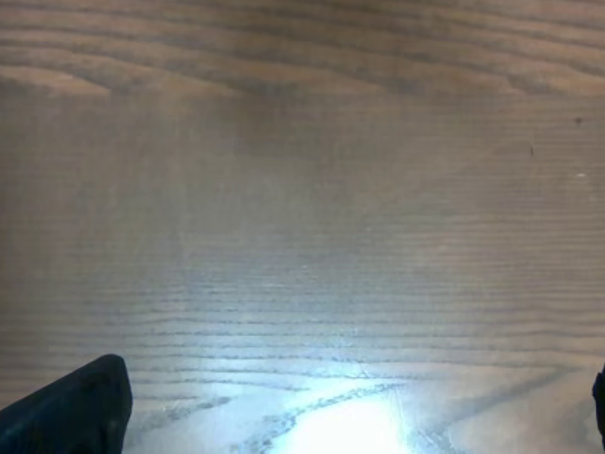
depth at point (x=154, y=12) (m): 0.287
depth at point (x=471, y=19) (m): 0.288
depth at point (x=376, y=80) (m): 0.290
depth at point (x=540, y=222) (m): 0.296
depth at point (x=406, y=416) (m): 0.303
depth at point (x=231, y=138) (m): 0.292
